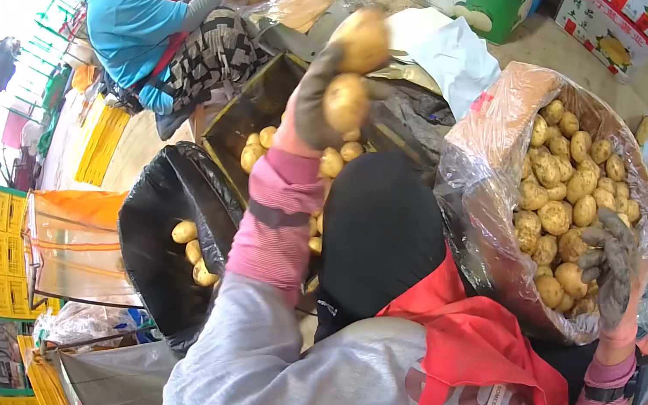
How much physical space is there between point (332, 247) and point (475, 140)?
0.30 meters

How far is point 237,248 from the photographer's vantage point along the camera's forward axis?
0.33m

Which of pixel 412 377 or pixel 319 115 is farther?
pixel 319 115

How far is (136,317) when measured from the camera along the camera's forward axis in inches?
32.06

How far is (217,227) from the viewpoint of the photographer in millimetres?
555

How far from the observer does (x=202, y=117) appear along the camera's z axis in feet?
3.11

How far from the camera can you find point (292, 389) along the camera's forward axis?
163 millimetres

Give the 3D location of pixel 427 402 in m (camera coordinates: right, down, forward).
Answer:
(0.084, 0.166, 0.161)

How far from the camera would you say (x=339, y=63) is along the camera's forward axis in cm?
25.3

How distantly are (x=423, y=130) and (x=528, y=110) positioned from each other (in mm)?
391

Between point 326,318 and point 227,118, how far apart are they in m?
0.67

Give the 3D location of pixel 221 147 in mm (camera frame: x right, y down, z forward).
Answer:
(-349, -187, 847)

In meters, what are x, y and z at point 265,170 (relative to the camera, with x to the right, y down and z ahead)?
(-0.068, -0.037, 0.304)

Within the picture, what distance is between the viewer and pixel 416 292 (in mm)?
340

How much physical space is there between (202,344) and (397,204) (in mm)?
296

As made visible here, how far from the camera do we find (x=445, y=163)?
473 millimetres

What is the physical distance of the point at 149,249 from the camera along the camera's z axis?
29.99 inches

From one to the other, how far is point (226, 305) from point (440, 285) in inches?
11.54

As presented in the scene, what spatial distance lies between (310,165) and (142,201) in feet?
2.43

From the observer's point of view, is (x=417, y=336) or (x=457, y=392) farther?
(x=417, y=336)
